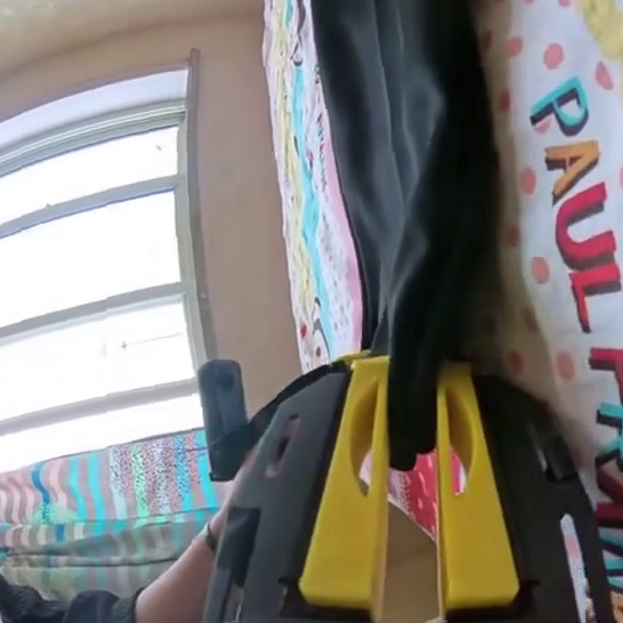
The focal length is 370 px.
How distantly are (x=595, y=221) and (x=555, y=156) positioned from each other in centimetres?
2.5

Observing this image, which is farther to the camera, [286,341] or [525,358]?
[286,341]

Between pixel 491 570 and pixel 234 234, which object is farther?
pixel 234 234

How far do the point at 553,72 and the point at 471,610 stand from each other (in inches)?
5.31

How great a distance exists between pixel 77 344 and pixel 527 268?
1.628 metres

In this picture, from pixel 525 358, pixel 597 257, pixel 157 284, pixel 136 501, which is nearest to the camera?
pixel 597 257

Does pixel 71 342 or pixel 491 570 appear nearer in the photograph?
pixel 491 570

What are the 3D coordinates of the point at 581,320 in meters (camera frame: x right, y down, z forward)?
(0.072, 0.000, 0.084)

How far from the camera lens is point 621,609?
5.9 cm

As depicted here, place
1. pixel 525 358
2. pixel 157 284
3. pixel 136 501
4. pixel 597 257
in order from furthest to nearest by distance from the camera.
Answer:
1. pixel 157 284
2. pixel 136 501
3. pixel 525 358
4. pixel 597 257

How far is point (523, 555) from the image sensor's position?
51 mm

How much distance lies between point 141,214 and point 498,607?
1.666 m

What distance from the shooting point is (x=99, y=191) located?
4.865 ft

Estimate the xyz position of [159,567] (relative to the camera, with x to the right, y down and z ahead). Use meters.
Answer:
(-0.489, 0.706, 0.896)

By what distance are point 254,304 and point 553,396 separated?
1.152 meters

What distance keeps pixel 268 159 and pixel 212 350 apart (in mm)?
675

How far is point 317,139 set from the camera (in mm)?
434

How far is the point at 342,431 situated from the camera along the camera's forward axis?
8.9 centimetres

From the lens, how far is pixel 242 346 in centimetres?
120.9

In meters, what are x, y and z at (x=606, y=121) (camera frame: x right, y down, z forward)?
(0.067, -0.051, 0.067)

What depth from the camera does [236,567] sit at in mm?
62

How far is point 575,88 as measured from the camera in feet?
0.246

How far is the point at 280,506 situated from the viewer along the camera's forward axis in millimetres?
72
